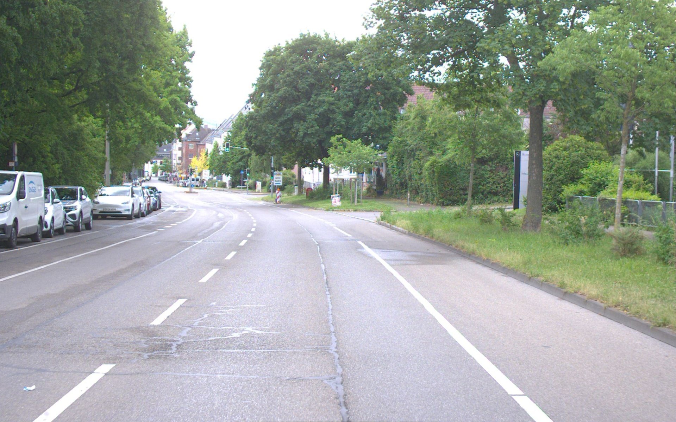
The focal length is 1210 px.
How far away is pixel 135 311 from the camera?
1498 cm

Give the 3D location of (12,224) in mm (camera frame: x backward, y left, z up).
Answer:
(-29142, 7804, -422)

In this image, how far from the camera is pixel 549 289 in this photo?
18.8 metres

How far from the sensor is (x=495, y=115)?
4006cm

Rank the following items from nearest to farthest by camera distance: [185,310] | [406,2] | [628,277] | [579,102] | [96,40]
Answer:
[185,310], [628,277], [579,102], [406,2], [96,40]

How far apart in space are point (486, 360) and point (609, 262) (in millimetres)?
10552

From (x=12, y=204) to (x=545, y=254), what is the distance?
1331 centimetres

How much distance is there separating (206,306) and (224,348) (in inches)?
162

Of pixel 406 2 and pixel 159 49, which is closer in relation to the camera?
pixel 406 2

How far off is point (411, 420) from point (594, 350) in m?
4.17

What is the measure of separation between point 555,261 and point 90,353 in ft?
40.5

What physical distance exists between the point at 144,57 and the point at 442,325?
32.9 m

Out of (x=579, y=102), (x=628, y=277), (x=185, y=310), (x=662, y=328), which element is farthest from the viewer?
(x=579, y=102)

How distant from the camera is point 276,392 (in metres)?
9.08

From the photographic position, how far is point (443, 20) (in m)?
28.4

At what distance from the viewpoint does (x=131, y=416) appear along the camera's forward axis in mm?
8106

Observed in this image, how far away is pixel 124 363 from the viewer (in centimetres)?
1051

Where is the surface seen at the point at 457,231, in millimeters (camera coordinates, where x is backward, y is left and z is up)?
(-35509, -3579, -726)

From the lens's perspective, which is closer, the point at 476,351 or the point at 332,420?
the point at 332,420

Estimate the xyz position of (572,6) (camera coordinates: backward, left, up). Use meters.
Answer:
(-27.59, -5.41, 4.55)

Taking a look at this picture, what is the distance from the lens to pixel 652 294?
598 inches

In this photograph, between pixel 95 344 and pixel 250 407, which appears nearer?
pixel 250 407

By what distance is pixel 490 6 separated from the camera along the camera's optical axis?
31135 mm
